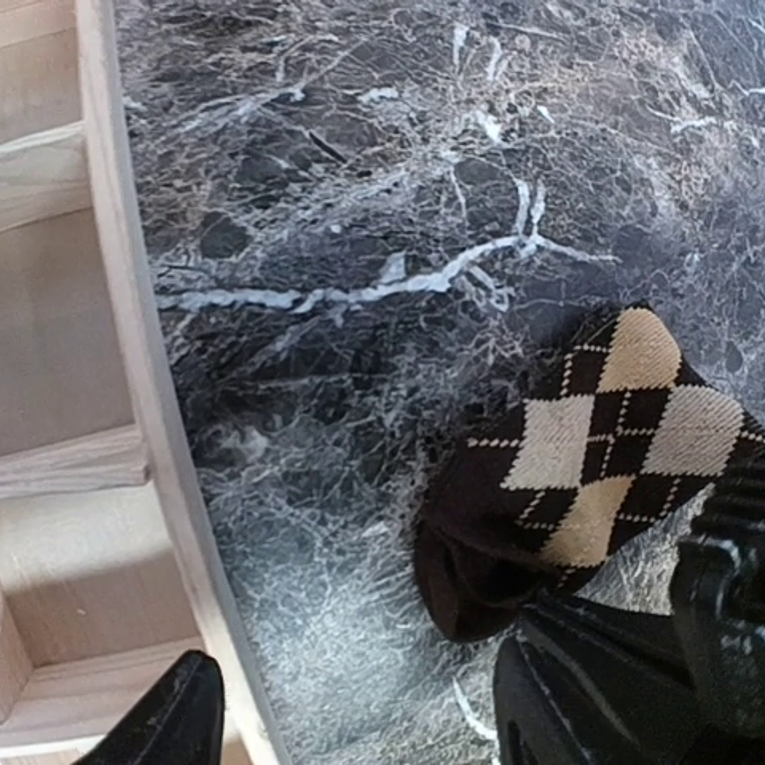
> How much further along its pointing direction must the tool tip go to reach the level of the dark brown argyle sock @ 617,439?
Approximately 104 millimeters.
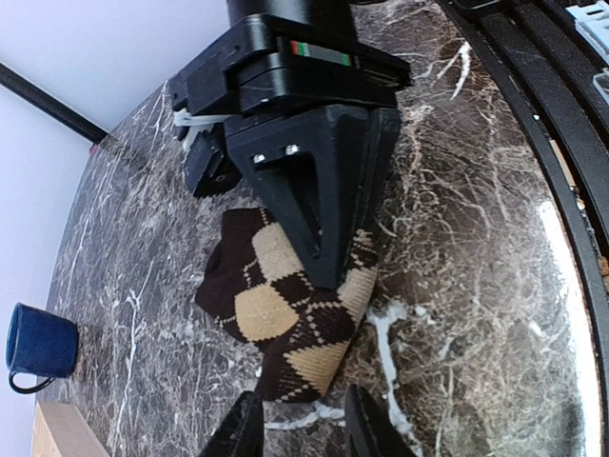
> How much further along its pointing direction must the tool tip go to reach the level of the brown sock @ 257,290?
Approximately 88 millimeters.
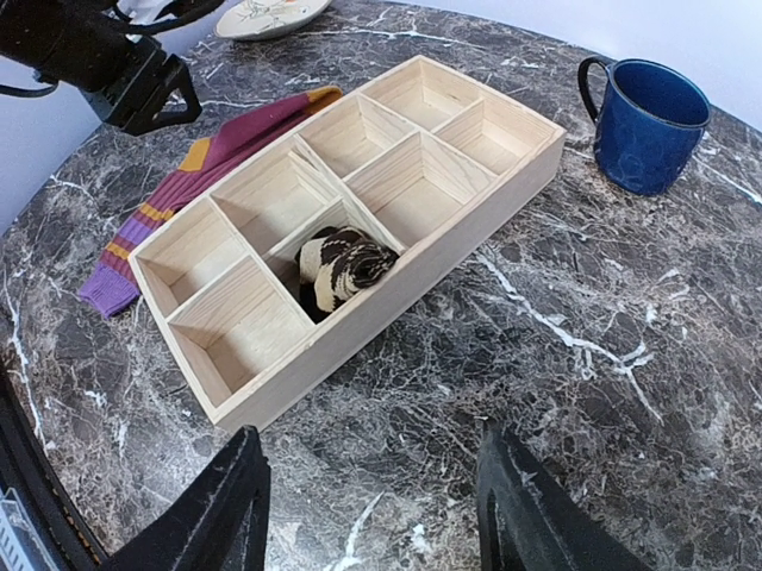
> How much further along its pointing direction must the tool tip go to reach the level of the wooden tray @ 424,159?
Approximately 262 millimeters.
